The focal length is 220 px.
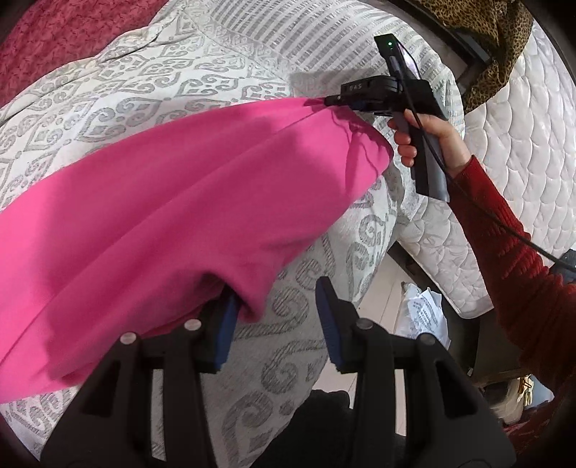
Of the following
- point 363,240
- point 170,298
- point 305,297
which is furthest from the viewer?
point 363,240

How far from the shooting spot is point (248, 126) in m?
0.19

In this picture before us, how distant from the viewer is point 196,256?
0.12 m

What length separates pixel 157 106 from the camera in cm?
19.0

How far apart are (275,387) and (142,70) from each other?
402mm

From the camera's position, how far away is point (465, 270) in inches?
25.34

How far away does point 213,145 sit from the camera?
0.17m

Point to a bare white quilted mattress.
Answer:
(504, 173)

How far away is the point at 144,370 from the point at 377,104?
0.31m

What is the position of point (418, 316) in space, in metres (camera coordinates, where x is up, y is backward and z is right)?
(-0.333, -0.726, 0.556)

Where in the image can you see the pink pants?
(162, 202)

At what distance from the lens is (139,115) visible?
17.5 cm

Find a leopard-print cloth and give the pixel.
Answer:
(493,40)

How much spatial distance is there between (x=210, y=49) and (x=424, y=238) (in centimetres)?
86.7

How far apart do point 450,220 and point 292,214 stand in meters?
0.74

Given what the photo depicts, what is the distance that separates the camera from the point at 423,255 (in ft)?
2.43

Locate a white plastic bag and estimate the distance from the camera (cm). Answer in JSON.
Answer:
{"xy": [425, 310], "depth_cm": 74.5}

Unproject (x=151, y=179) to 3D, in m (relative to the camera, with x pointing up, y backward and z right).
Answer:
(0.038, -0.133, -0.091)

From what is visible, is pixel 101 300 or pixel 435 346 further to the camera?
pixel 101 300

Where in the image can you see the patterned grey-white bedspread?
(137, 83)

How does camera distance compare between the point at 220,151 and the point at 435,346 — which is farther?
the point at 220,151

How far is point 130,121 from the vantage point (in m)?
0.17
